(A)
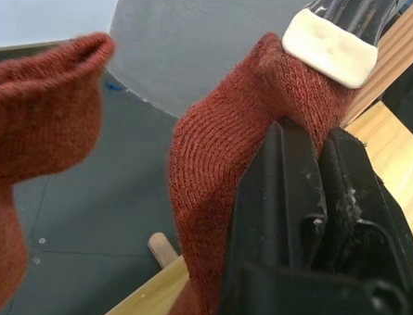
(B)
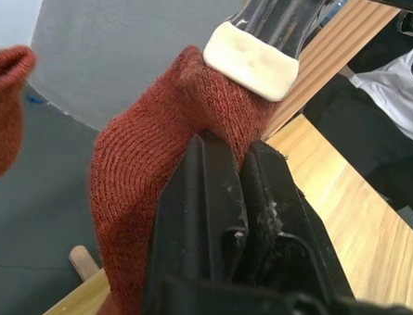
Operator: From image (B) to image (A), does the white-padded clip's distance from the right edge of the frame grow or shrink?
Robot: Shrink.
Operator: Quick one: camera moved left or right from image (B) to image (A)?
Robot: Left.
